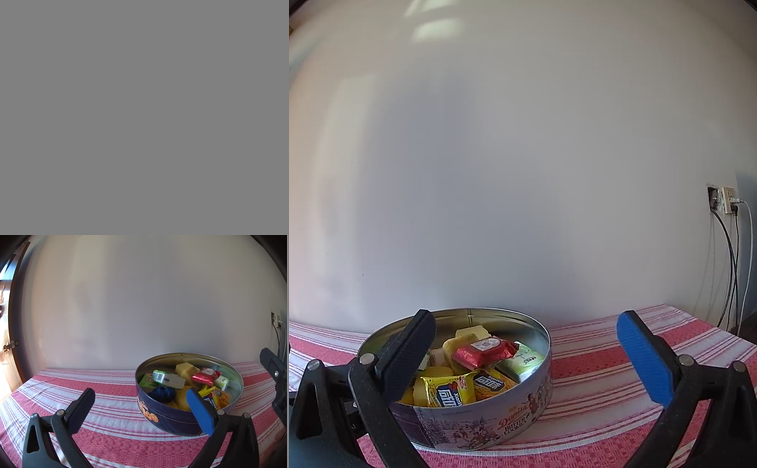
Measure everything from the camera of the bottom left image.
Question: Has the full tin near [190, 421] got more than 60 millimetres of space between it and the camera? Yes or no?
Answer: Yes.

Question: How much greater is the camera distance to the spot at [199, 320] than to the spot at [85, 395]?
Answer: Close to 247 millimetres.

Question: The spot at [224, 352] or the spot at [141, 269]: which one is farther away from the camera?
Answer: Farther: the spot at [224, 352]

